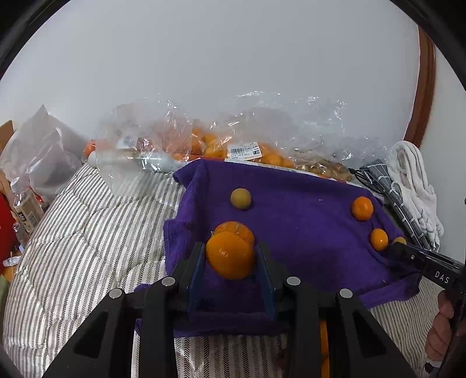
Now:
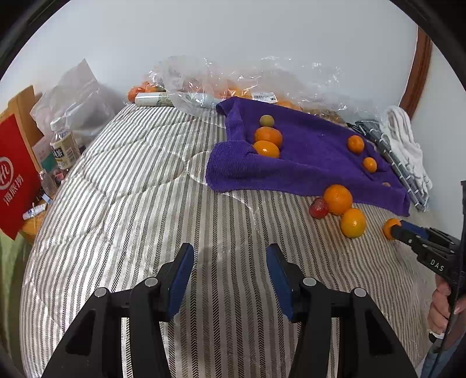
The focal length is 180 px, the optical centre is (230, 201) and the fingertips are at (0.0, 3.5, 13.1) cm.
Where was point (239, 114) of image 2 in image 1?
[198, 192]
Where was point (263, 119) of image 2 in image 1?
[235, 195]
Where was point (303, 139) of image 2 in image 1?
[292, 211]
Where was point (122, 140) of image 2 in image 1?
[62, 229]
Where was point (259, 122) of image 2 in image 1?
[229, 200]
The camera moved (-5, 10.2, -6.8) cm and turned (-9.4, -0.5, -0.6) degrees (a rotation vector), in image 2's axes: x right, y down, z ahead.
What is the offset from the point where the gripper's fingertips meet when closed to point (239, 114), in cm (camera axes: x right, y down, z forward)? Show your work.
Same point in image 1: (198, 192)
Lens distortion: too large to triangulate
Depth ≈ 25.0 cm
Right of the camera ≈ 1.5 cm
Down from the camera ≈ -13.2 cm
From the fingertips = (right, down, depth) - fingertips = (1.5, -13.2, 25.0) - (0.0, 3.5, 13.1) = (1.5, -16.7, 11.9) cm
Between the fingers? no
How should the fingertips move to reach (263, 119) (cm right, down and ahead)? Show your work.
Same point in image 1: (235, 195)
Lens distortion: too large to triangulate
Depth ≈ 28.6 cm
Right of the camera ≈ 5.8 cm
Down from the camera ≈ -14.4 cm
From the fingertips = (right, down, depth) - fingertips = (5.8, -14.4, 28.6) - (0.0, 3.5, 13.1) = (5.8, -17.9, 15.5) cm
Between the fingers? no
